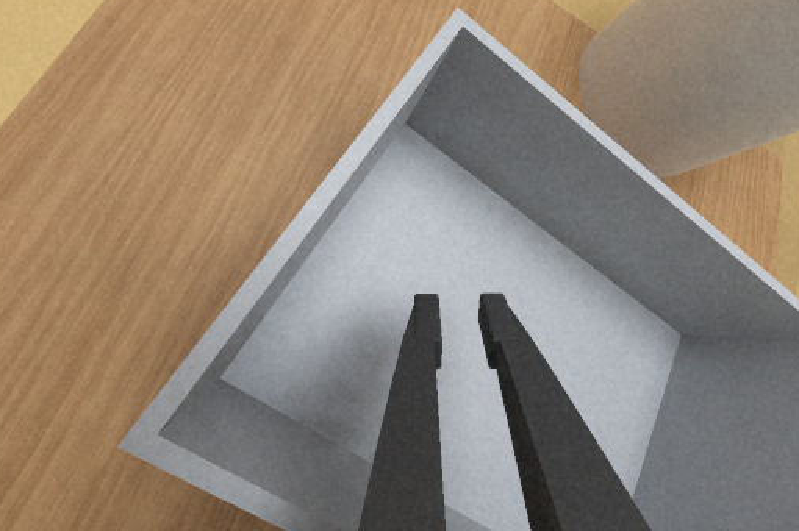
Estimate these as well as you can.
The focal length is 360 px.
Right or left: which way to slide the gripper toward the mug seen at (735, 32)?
right
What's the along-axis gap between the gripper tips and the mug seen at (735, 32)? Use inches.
2.3
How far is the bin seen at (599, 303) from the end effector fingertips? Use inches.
3.5
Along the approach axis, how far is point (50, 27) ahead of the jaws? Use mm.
50
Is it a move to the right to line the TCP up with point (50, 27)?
Nope.
